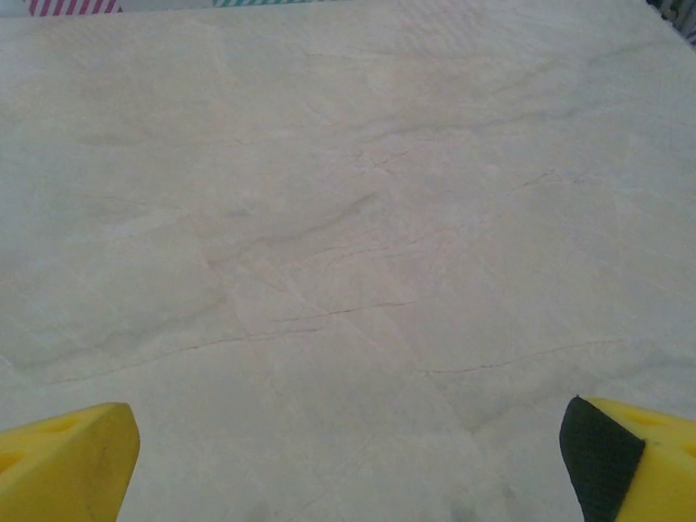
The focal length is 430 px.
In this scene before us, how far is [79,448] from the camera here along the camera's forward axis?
76mm

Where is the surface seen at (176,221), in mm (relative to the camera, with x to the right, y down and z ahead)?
(-89, -22, 227)

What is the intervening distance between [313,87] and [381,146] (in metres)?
0.08

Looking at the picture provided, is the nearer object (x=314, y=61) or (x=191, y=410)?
(x=191, y=410)

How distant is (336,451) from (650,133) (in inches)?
10.17

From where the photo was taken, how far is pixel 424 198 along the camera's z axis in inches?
9.06

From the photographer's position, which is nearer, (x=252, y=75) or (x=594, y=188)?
(x=594, y=188)

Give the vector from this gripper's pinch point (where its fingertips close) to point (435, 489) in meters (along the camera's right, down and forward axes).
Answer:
(0.031, 0.044, 0.054)

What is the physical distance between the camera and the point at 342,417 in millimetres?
163

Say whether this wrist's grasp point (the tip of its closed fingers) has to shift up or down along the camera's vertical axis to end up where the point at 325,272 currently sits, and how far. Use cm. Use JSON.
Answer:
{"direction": "up", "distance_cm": 3.0}

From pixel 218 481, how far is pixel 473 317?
0.396ft

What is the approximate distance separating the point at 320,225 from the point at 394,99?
0.393 feet

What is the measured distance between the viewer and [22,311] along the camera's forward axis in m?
0.20

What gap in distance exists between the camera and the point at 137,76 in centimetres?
31.6

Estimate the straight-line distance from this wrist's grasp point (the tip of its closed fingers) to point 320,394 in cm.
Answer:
7.9

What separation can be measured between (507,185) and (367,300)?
0.11 m

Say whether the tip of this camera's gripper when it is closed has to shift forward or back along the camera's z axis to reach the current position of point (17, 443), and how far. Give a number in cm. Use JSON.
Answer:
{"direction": "back", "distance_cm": 1.9}

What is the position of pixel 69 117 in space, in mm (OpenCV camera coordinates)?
(-187, -98, 288)

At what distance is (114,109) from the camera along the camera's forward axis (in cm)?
29.2

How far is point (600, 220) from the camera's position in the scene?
0.709 feet

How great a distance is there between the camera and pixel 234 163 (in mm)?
253

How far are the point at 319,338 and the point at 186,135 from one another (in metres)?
0.17

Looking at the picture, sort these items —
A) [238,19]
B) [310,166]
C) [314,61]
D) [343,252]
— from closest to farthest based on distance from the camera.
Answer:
[343,252] → [310,166] → [314,61] → [238,19]

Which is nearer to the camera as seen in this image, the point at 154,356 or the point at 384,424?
the point at 384,424

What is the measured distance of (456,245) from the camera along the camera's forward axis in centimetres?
21.0

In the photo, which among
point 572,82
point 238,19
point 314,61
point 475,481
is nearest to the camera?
point 475,481

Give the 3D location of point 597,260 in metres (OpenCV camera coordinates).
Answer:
(0.121, -0.001, 0.202)
